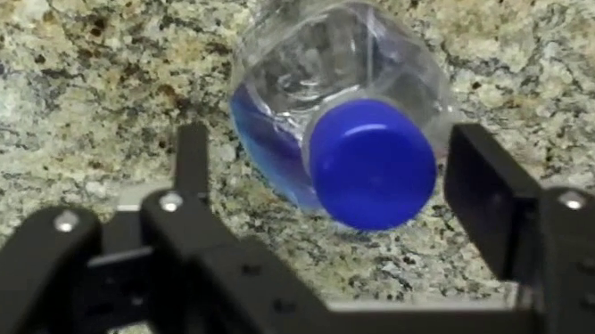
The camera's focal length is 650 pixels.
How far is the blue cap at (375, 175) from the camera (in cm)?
15.6
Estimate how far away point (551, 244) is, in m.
0.10
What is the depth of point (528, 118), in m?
0.34
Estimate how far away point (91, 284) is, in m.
0.11
